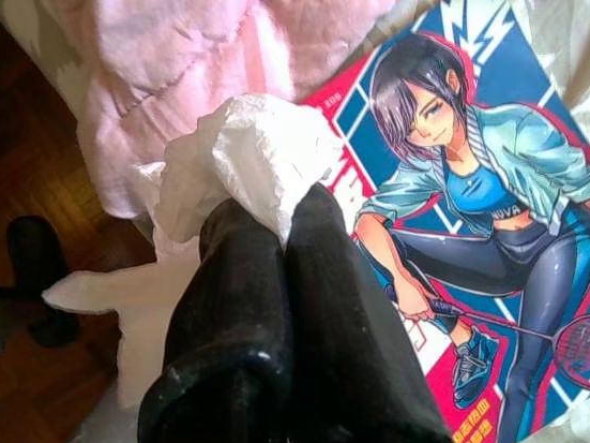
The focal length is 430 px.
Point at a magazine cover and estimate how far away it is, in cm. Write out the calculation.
Pixel: (467, 185)
Edges: (399, 33), (570, 406)
Apparent size = √((570 − 399)² + (406 − 33)²) = 410 px
Physical size ≈ 21.4 cm
Distance from the camera = focal length × physical size / apparent size = 430 × 21.4 / 410 = 22.4 cm
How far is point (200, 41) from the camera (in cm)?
19.3
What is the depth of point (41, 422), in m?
0.822
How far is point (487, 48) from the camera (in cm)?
20.2
